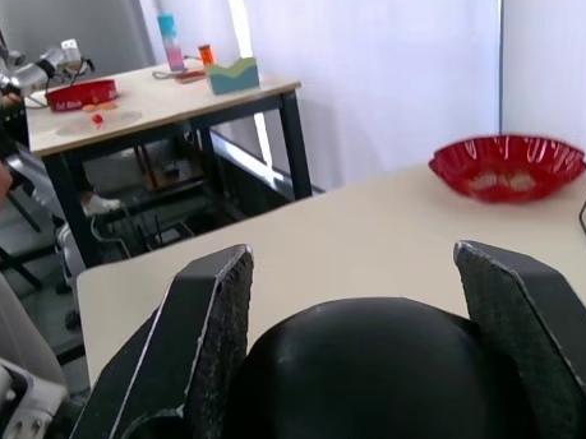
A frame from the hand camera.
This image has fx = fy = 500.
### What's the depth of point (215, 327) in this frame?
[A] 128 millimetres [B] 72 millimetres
[B] 72 millimetres

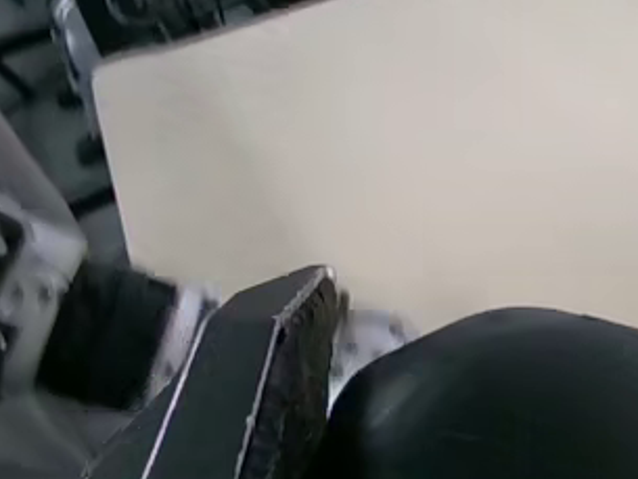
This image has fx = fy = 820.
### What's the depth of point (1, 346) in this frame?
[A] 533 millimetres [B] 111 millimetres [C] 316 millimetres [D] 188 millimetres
[C] 316 millimetres

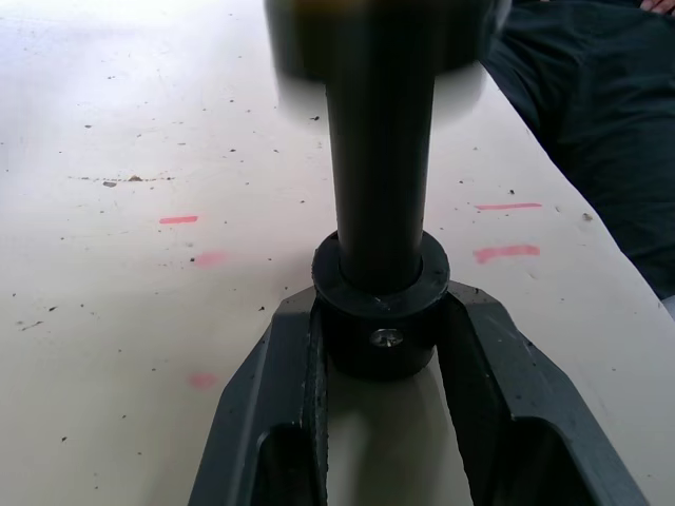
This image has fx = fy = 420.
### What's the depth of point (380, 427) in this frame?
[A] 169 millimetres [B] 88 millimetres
[B] 88 millimetres

